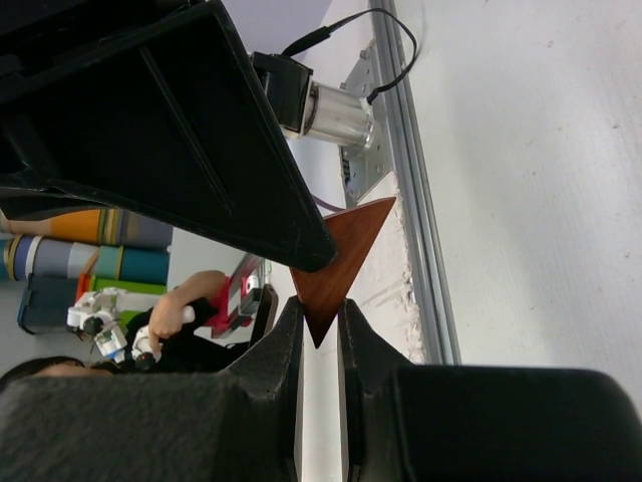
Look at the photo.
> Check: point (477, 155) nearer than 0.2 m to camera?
nope
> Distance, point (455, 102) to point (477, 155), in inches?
It comes to 2.6 in.
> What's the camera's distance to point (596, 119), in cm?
Depth: 23.7 cm.
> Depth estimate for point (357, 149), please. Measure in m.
Around 0.492 m.
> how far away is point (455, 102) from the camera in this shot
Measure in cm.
The depth is 36.0 cm.
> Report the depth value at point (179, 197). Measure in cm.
Close to 10.8 cm.
